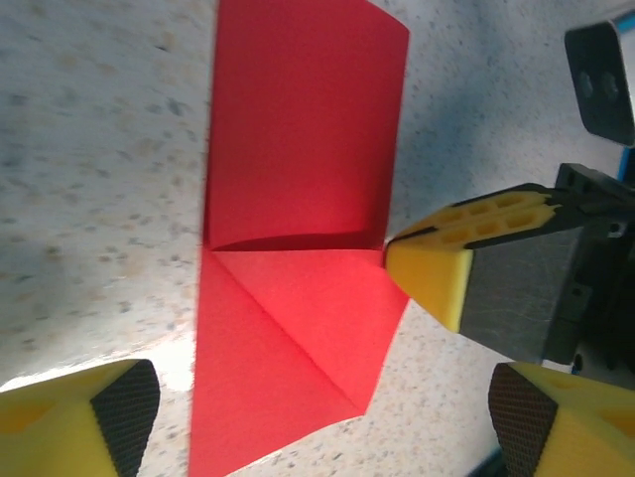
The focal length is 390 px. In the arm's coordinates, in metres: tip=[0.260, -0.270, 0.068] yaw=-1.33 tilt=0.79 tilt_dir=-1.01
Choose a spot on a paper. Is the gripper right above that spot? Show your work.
Paper: at (298, 149)
Going straight down, the gripper lands at: (208, 307)
Offset right in the picture ≈ 0.041 m
Offset up in the picture ≈ 0.052 m
Picture right, in the arm's axes = (cos(yaw), sin(yaw)) = (cos(-1.33), sin(-1.33)) = (0.238, -0.971)
Picture up, in the arm's axes = (-sin(yaw), cos(yaw)) = (0.971, 0.238)
Move = offset right · picture right + offset up · picture up = 0.041 · (0.238, -0.971) + 0.052 · (0.971, 0.238) = (0.060, -0.027) m
Target = tip + move = (0.260, -0.270) + (0.060, -0.027) = (0.320, -0.297) m
Distance to move = √(0.060² + (-0.027)²) = 0.066 m
Lined up (within 0.02 m)? 0.066 ≥ 0.02, so no
